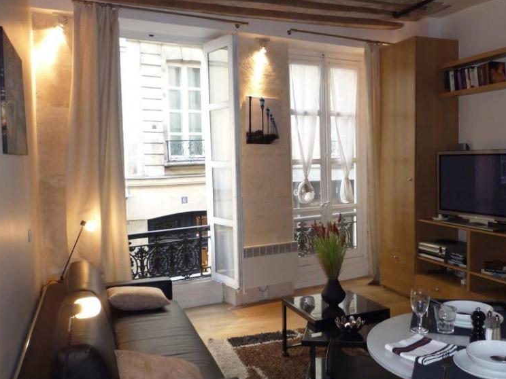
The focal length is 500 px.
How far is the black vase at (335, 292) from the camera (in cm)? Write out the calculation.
Edge pixels: (333, 278), (333, 306)
Physical span ≈ 18.6 cm
Apparent span = 306 - 278 = 28 px
Distance = focal length · physical span / apparent span = 500 · 18.6 / 28 = 332.1 cm
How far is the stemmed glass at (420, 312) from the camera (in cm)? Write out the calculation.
Edge pixels: (419, 289), (419, 333)
Physical span ≈ 17.4 cm
Apparent span = 333 - 289 = 44 px
Distance = focal length · physical span / apparent span = 500 · 17.4 / 44 = 197.7 cm
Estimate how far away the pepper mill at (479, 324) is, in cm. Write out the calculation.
Edge pixels: (478, 307), (477, 341)
Physical span ≈ 12.4 cm
Apparent span = √((478 - 477)² + (341 - 307)²) = 34 px
Distance = focal length · physical span / apparent span = 500 · 12.4 / 34 = 182.4 cm
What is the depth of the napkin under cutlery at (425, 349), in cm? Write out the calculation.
Edge pixels: (385, 345), (457, 348)
Physical span ≈ 25.2 cm
Apparent span = √((457 - 385)² + (348 - 345)²) = 72 px
Distance = focal length · physical span / apparent span = 500 · 25.2 / 72 = 175.0 cm
